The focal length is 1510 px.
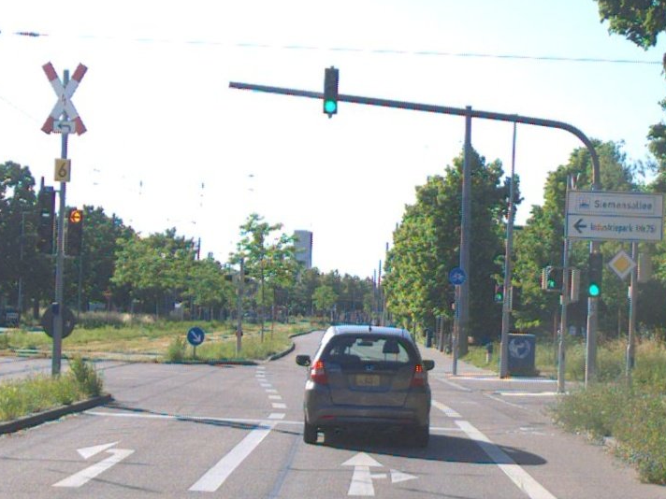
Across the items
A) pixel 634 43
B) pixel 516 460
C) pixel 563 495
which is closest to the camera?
pixel 563 495

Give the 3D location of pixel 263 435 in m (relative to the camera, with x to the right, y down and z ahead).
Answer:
(-0.96, 2.46, 20.80)

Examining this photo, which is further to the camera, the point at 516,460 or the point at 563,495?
the point at 516,460

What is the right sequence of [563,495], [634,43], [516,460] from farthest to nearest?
[634,43] → [516,460] → [563,495]

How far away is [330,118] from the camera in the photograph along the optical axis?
2821 cm

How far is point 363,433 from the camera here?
63.0 feet

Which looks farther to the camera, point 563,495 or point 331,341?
point 331,341

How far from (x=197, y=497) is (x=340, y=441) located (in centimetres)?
562

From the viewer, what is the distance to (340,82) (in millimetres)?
28186

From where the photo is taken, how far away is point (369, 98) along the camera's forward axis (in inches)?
1121

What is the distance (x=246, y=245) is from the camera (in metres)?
69.4

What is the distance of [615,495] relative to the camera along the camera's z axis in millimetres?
14286

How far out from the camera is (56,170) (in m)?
27.6

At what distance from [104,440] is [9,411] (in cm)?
217

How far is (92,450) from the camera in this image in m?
17.6

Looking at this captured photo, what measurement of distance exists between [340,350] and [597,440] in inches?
166

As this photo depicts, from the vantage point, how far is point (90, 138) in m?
27.5

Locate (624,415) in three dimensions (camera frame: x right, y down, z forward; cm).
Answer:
(431, 233, 2206)

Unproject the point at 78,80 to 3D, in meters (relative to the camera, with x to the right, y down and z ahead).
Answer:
(-4.55, -2.87, 27.50)

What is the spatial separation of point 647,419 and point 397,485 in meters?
4.98

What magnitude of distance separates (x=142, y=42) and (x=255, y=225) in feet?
150

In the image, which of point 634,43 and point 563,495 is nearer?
point 563,495

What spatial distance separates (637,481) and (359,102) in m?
13.8
